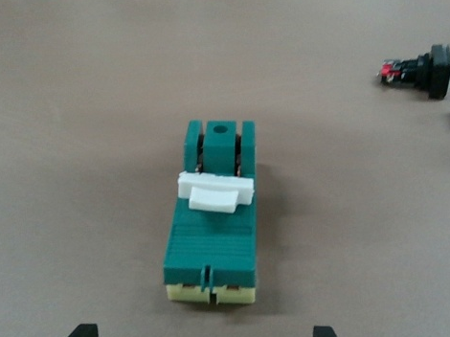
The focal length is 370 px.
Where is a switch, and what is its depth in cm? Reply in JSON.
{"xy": [212, 217], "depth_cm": 19.3}
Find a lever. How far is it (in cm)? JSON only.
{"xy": [214, 190], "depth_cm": 18.8}
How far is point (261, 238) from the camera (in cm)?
22.3
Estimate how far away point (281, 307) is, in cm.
18.8
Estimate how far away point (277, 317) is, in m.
0.18
